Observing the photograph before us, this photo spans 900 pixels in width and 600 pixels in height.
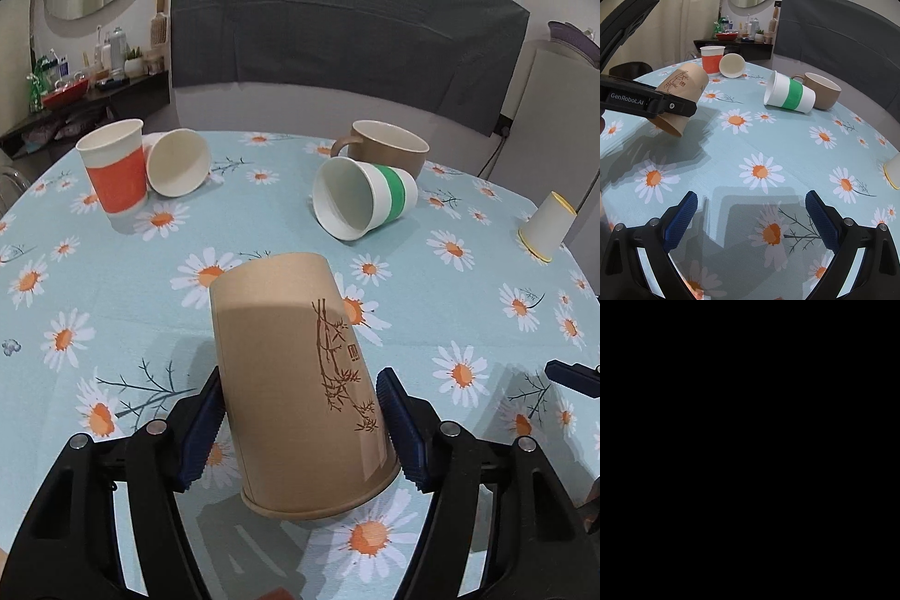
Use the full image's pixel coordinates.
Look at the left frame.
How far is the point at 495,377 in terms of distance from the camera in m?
0.18

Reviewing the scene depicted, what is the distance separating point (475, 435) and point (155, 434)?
0.20 metres

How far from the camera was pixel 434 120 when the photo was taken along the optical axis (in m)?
0.77

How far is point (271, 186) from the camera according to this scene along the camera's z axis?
301mm

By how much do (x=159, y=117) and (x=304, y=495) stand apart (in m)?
1.16

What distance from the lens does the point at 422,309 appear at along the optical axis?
0.22 metres

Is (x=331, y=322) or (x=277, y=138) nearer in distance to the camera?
(x=331, y=322)

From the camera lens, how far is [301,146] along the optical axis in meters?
0.39

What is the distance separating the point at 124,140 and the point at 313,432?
262 mm

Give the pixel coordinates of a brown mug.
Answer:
(390,143)

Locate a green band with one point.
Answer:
(393, 193)

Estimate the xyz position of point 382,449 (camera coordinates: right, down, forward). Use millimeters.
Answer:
(28, 51, 85)

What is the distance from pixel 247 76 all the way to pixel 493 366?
983 millimetres

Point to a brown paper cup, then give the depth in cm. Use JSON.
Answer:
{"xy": [299, 384], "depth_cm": 8.3}

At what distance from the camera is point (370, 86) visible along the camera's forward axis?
0.70 meters

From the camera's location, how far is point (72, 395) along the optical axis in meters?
0.14

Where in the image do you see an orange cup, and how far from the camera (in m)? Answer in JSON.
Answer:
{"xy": [116, 171], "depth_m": 0.203}

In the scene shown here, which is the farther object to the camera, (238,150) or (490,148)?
(490,148)

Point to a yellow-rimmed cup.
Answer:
[546, 227]

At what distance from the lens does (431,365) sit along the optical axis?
187 millimetres

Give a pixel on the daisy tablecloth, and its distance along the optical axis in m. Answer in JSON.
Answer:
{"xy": [441, 295], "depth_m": 0.231}

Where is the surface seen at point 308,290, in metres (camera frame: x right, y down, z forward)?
(0.003, -0.003, 0.093)

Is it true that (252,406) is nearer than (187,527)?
Yes
